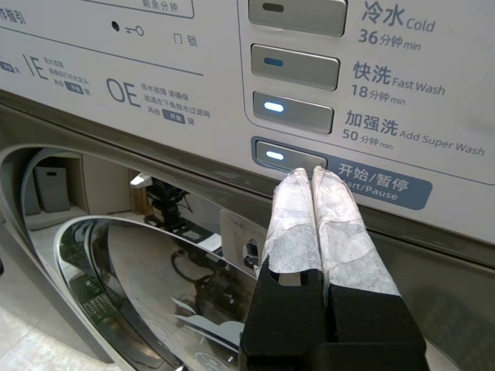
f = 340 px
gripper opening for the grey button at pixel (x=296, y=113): 0.4 in
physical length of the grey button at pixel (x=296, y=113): 1.4 in
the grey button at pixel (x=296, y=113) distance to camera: 5.6 in
